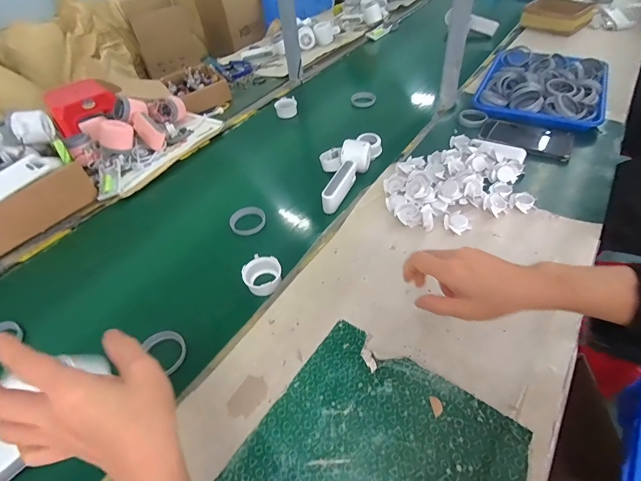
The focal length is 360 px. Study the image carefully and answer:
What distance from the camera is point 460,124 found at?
29.29 inches

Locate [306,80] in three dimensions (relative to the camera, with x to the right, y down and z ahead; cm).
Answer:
(-3.9, -45.0, 99.4)

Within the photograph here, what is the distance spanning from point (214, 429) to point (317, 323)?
16.1 cm

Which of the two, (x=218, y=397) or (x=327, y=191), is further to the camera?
(x=327, y=191)

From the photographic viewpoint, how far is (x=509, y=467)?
0.329 m

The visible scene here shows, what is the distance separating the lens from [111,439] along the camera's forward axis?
232 mm

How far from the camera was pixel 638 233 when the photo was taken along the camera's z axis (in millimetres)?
690

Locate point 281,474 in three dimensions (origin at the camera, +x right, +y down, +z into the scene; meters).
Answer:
(-0.037, 0.223, 0.346)

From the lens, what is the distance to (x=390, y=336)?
1.418 ft

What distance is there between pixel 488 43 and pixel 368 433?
119.9cm

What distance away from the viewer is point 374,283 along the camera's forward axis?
1.592 feet

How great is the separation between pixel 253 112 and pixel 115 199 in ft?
1.268

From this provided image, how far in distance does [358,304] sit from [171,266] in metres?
0.477

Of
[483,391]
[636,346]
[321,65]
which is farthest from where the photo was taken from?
[321,65]

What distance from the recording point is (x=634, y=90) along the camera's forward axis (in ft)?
2.540

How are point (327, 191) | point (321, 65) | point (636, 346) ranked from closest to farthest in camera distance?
point (636, 346), point (327, 191), point (321, 65)

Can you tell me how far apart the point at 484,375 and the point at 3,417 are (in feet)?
1.379

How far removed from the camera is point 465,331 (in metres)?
0.426

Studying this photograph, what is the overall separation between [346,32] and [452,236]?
96.9cm

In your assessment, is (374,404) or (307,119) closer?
(374,404)

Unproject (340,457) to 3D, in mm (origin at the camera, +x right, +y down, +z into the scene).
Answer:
(20, 212, 352)

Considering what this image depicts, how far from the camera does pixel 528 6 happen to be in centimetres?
104.7

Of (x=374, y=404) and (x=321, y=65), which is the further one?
(x=321, y=65)
